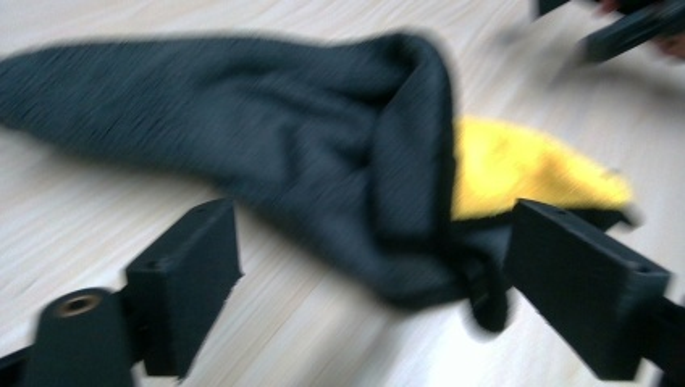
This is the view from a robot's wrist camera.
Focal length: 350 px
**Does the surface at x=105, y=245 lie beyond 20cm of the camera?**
no

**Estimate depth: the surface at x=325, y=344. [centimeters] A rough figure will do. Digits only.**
15

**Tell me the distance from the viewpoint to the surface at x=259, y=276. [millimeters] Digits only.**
166

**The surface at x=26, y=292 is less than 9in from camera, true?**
yes

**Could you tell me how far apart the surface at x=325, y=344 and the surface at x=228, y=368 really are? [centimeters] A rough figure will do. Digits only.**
4

